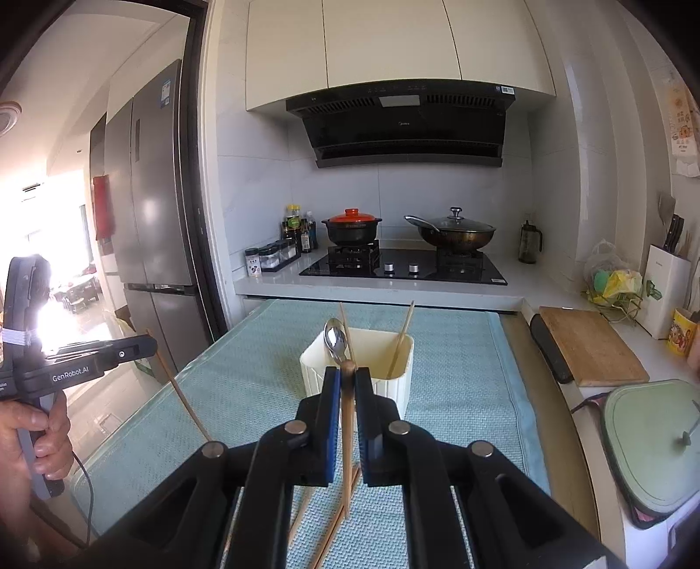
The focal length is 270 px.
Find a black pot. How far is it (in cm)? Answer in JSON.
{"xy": [341, 232], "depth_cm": 103.1}
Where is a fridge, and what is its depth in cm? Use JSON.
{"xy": [169, 301], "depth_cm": 109.4}
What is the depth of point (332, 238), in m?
1.077
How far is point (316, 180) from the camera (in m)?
1.300
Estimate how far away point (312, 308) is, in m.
0.853
